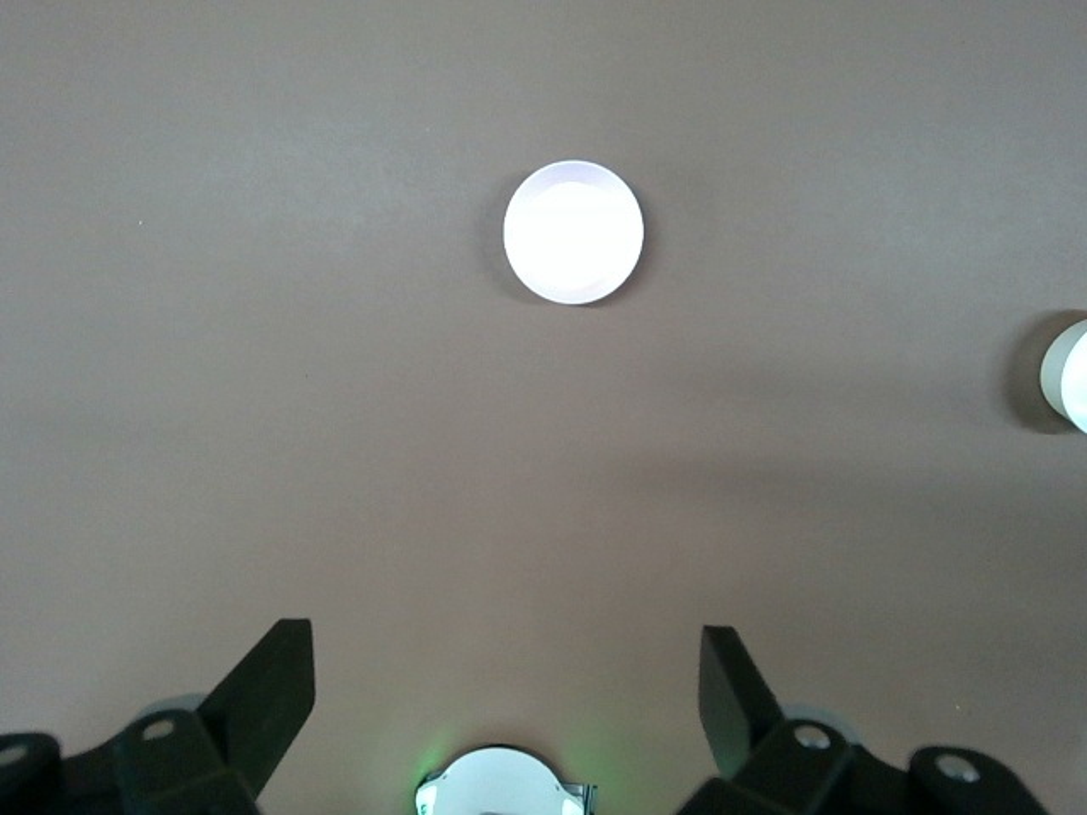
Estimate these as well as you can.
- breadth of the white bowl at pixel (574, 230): 124 mm
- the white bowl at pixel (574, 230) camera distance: 599 mm
